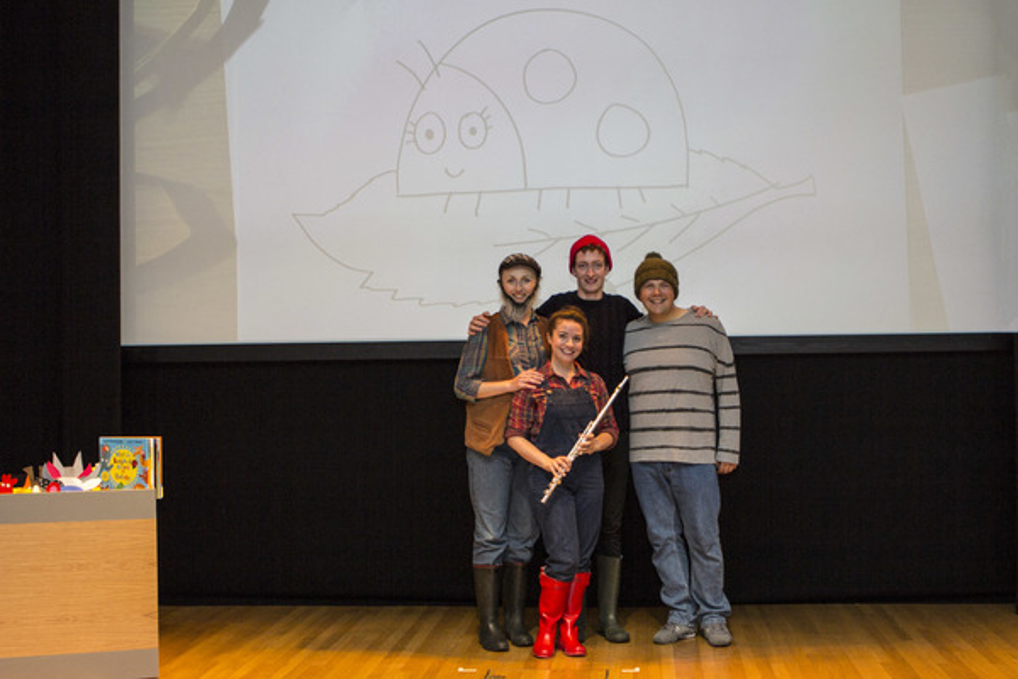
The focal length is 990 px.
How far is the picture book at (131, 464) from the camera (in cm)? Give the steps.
Endpoints: (99, 466), (162, 466)
True size: about 19.0 cm
Size in pixels = 162 - 99 = 63 px
Depth = focal length * true size / size in pixels = 990 * 19.0 / 63 = 298.6 cm
